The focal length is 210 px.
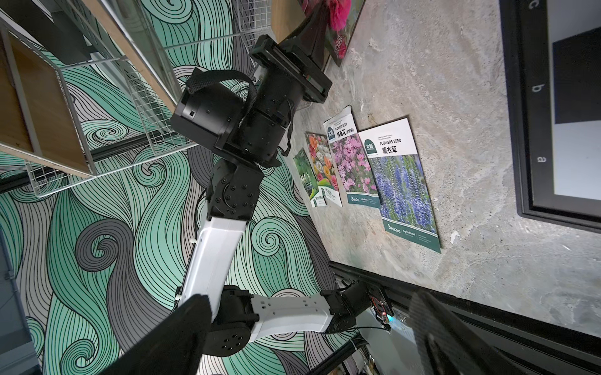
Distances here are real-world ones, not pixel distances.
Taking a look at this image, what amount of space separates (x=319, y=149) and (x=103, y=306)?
0.821 meters

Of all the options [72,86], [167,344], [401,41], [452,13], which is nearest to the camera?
[167,344]

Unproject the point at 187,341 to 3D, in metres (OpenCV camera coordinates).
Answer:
(-0.048, 0.059, 0.085)

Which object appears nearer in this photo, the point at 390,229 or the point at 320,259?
the point at 390,229

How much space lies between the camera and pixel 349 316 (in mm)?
500

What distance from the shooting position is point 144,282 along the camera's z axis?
2.316 feet

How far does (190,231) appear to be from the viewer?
77.2cm

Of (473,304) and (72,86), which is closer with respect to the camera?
(473,304)

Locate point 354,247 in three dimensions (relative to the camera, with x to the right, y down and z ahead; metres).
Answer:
(0.123, 0.149, 0.533)

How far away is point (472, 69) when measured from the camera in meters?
0.171

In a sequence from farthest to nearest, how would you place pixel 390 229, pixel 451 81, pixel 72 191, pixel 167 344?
pixel 72 191 → pixel 390 229 → pixel 451 81 → pixel 167 344

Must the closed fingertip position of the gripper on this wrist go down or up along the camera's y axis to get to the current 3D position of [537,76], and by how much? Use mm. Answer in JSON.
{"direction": "up", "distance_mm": 106}

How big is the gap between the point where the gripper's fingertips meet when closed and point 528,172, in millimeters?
158

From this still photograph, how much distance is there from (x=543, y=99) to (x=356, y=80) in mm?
204

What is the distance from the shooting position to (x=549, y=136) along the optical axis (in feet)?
0.394

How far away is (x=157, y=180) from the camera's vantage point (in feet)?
2.545

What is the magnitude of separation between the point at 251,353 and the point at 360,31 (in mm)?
890

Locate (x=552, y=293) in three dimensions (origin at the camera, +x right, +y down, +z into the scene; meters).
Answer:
(0.220, 0.091, 0.187)

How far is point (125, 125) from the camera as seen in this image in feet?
2.365

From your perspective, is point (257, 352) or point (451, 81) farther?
point (257, 352)

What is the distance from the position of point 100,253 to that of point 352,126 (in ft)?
2.885

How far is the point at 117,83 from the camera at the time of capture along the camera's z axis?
60.6 cm

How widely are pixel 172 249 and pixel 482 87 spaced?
89.1 cm

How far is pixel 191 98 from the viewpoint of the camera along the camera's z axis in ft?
0.782

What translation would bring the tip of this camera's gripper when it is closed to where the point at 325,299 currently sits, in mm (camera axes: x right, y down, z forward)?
(47, 205, 410)

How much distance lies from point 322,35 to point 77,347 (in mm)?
1019

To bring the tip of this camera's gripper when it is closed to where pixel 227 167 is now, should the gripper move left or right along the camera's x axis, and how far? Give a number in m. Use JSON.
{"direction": "left", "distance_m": 0.102}
